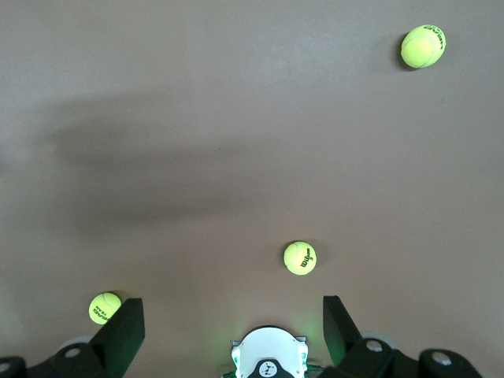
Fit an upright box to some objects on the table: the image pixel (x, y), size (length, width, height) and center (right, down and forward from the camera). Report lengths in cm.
yellow tennis ball: [424, 45], [6.4, 6.4, 5.4], [29.3, -24.7, 52.9] cm
yellow tennis ball: [299, 257], [6.4, 6.3, 5.5], [10.3, 14.3, 65.7] cm

